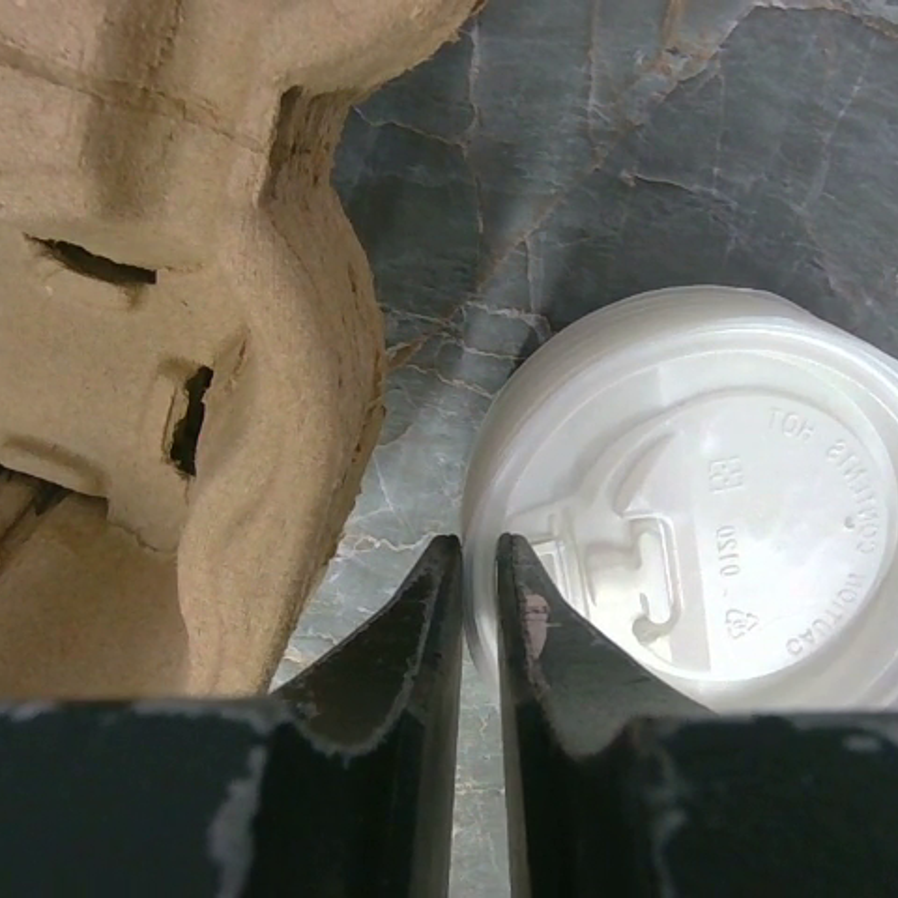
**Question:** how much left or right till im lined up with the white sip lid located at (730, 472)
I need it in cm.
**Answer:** right: 4.6 cm

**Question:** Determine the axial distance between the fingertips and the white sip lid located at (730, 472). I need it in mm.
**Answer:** about 9 mm

